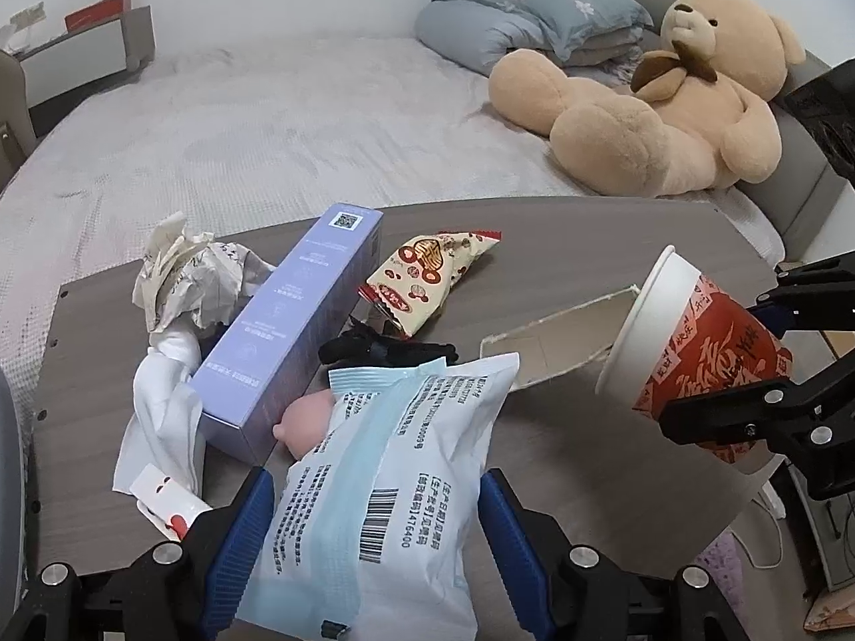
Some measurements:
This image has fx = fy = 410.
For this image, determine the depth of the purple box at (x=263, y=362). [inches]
6.4 in
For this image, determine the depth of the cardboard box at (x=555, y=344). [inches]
6.7 in
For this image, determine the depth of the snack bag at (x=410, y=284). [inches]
8.5 in
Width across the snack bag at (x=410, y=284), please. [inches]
1.4 in
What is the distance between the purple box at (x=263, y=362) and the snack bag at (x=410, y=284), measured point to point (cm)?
9.5 cm
